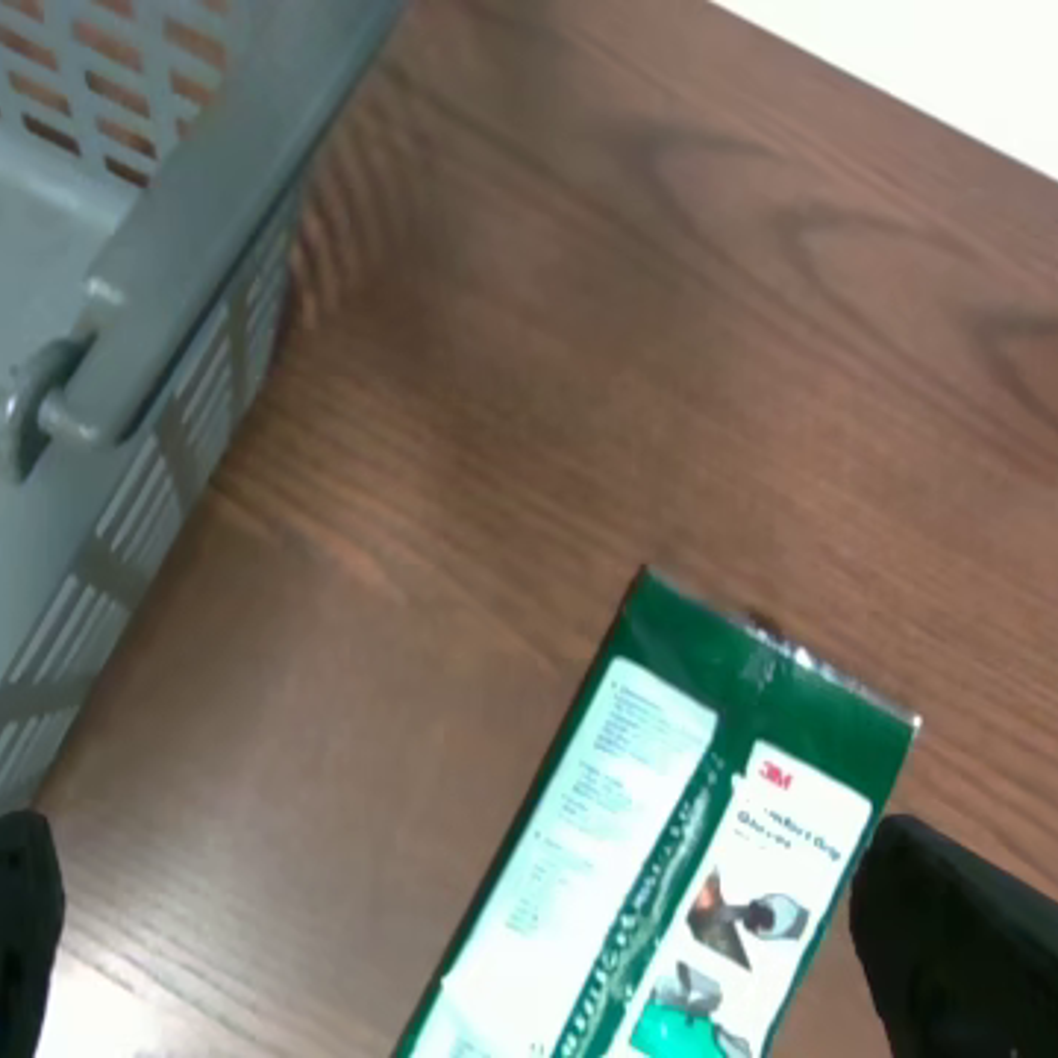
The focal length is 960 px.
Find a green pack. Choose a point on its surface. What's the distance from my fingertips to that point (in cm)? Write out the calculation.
Where the fingertips would meet: at (440, 867), depth ≈ 9.5 cm
Green pack: at (636, 941), depth ≈ 38.3 cm
Forward = object depth - fingertip depth = 38.3 - 9.5 = 28.8 cm
Right of the fingertips ≈ 7.6 cm
Down from the fingertips ≈ 13.2 cm
Distance = √(forward² + right² + down²) = √(28.8² + 7.6² + 13.2²) = 32.6 cm
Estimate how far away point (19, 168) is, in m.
0.392
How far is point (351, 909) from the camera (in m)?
0.381
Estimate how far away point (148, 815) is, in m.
0.377
